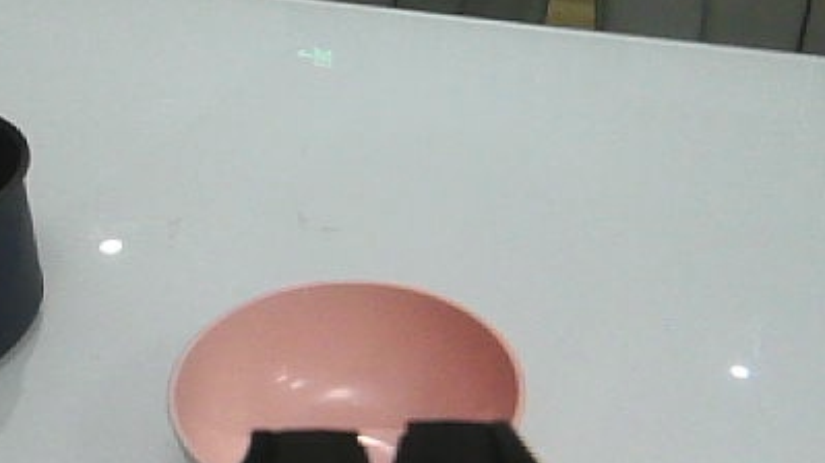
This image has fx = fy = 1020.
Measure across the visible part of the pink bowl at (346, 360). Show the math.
True size ≈ 13.3 cm
Edge pixels: (172, 379), (522, 401)
Size in the image = √((522 − 172)² + (401 − 379)²) = 351 px
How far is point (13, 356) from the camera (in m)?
0.490
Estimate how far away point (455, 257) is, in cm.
56.7
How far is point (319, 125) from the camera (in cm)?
71.8
